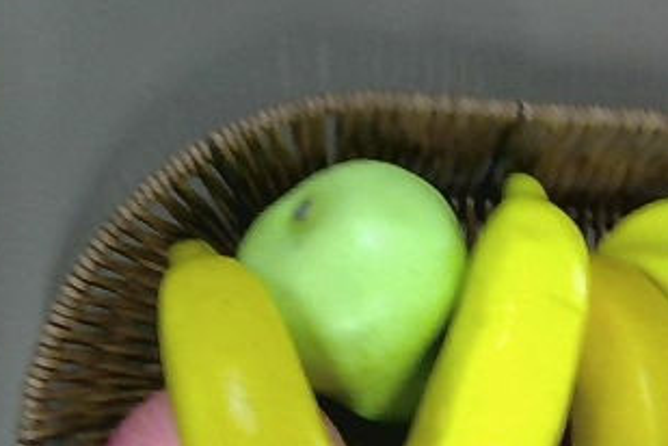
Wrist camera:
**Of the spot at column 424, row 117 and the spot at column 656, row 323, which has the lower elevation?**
the spot at column 424, row 117

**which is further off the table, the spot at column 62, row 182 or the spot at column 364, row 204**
the spot at column 364, row 204

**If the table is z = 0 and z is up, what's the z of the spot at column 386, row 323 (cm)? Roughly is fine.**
9 cm

